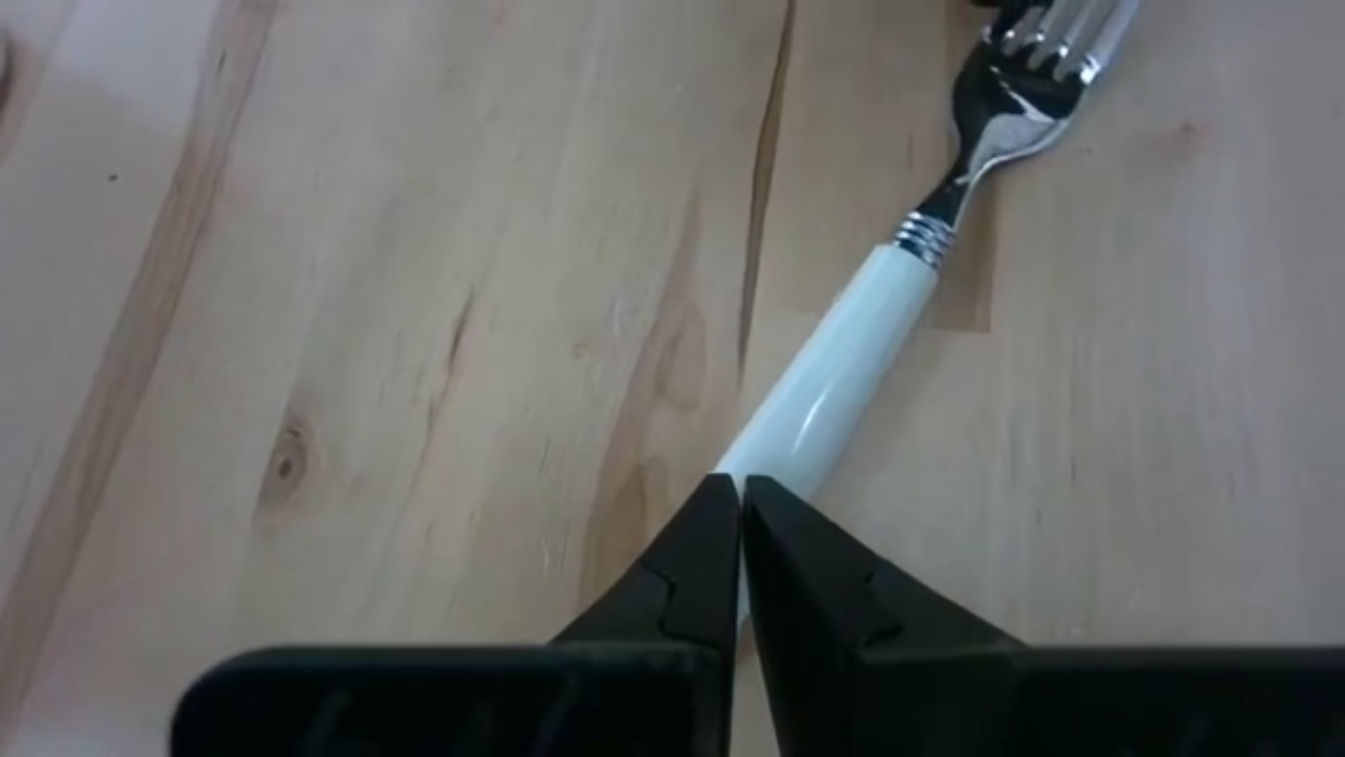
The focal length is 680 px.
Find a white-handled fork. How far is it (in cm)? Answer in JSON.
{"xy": [1043, 51], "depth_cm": 13.3}
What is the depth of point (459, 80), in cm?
14.9
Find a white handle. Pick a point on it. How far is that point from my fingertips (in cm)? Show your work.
Where the fingertips would meet: at (741, 503), depth ≈ 11.0 cm
White handle: at (791, 442), depth ≈ 11.2 cm
Ahead = object depth - fingertip depth = 11.2 - 11.0 = 0.2 cm
Right of the fingertips ≈ 0.8 cm
Down from the fingertips ≈ -1.0 cm
Total distance = √(ahead² + right² + down²) = √(0.2² + 0.8² + (-1.0)²) = 1.3 cm
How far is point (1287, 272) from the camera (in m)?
0.121
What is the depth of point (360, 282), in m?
0.138
